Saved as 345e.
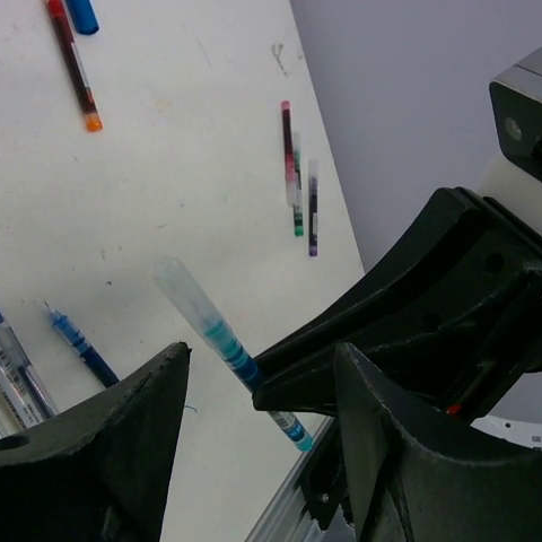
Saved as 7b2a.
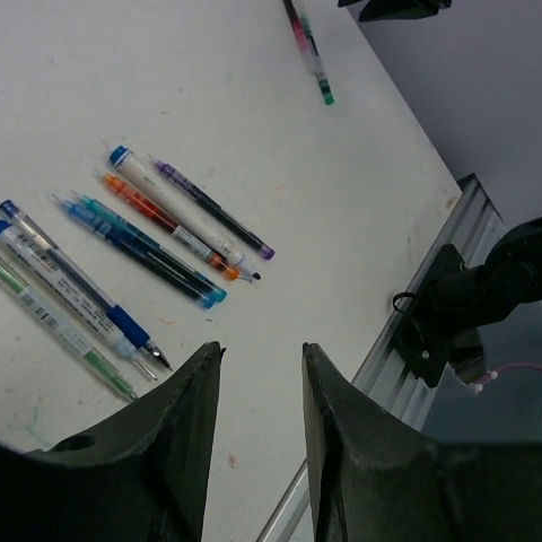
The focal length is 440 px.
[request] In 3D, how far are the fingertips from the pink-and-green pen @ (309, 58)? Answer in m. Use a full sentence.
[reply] From the fingertips, the distance to the pink-and-green pen @ (309, 58) comes to 0.446 m.
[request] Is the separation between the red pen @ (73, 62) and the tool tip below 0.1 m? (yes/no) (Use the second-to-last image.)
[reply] No
